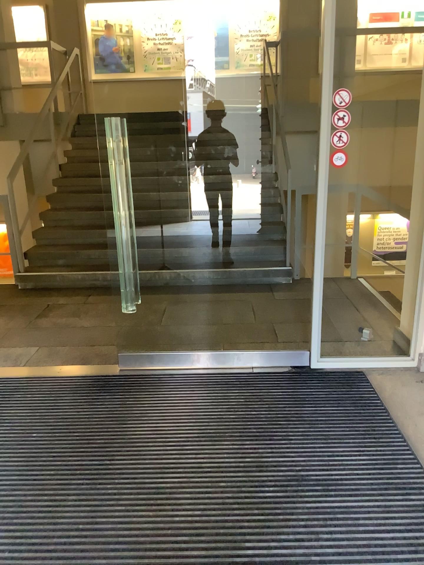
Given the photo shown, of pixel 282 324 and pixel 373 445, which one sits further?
pixel 282 324

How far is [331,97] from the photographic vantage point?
2555mm

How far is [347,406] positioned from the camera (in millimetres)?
2541

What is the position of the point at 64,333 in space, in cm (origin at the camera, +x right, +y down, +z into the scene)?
(-113, 44, 362)

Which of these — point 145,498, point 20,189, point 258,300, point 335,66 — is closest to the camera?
point 145,498

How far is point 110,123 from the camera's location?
2.62 meters

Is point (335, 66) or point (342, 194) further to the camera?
point (342, 194)

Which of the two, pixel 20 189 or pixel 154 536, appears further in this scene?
pixel 20 189

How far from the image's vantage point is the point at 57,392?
277 centimetres

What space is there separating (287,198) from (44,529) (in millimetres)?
3604

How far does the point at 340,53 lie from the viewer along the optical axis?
252 centimetres

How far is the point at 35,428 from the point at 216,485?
1042mm

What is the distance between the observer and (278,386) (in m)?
2.79

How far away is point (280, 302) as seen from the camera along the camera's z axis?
4.18 metres

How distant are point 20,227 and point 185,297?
72.9 inches

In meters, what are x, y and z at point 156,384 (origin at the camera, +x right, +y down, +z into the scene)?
(-0.33, 0.66, 2.85)

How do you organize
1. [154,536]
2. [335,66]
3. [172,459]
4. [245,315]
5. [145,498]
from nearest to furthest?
[154,536] → [145,498] → [172,459] → [335,66] → [245,315]

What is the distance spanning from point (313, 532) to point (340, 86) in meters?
2.18

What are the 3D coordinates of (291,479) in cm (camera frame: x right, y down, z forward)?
(35, 87, 202)

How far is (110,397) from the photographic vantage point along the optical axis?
2.71 meters

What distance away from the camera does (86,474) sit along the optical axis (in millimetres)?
2090

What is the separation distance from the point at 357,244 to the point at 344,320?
137 centimetres

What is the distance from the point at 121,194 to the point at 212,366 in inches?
46.9
